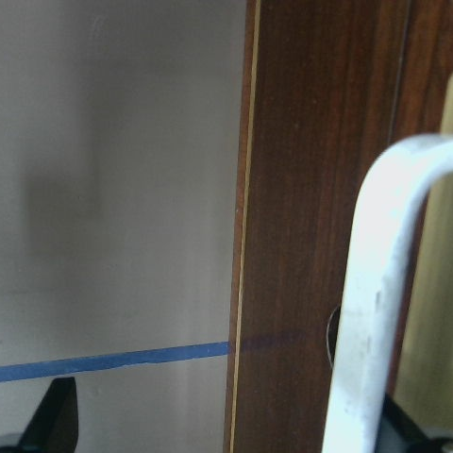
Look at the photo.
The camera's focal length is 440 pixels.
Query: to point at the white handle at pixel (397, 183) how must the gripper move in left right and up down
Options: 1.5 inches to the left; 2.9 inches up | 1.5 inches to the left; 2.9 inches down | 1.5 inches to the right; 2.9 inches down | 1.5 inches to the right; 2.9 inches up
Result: 1.5 inches to the right; 2.9 inches up
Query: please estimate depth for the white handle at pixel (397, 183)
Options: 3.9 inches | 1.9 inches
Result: 3.9 inches
